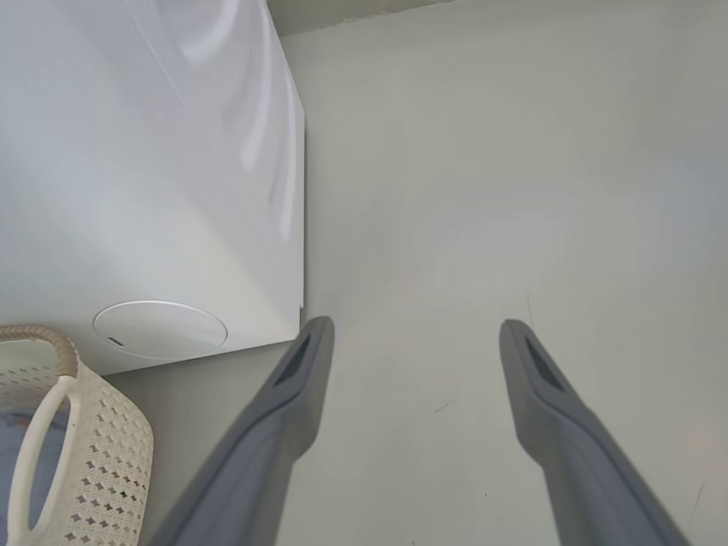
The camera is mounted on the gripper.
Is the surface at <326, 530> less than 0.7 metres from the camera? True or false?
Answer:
true
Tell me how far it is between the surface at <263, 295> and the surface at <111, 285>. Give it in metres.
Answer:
I get 0.114 metres.
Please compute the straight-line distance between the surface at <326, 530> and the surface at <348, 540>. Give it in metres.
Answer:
0.019 metres
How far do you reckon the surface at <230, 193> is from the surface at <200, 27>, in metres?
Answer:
Around 0.142 metres, point to point.
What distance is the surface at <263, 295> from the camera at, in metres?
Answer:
The surface at <263, 295> sits about 0.380 metres away.
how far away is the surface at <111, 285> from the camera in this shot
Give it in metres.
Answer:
About 0.341 metres from the camera.
